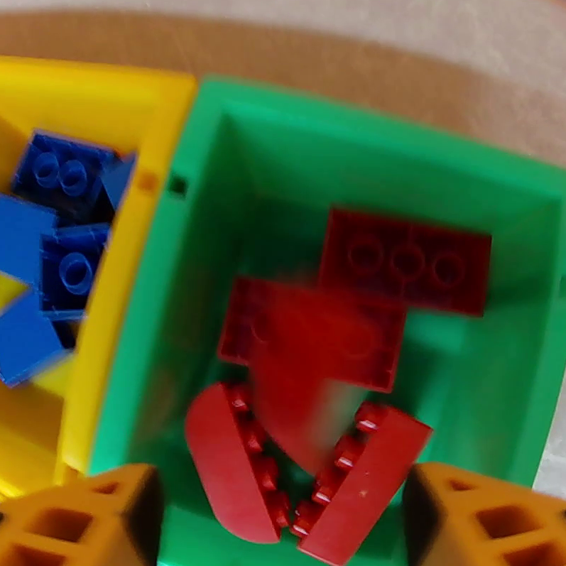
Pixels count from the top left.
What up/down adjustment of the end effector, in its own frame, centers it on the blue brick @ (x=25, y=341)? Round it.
down: 4 centimeters
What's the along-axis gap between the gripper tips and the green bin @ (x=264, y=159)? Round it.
approximately 9 centimeters
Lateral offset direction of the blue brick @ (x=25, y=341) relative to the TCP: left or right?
left
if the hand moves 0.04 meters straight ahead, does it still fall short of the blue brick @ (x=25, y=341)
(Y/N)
Y
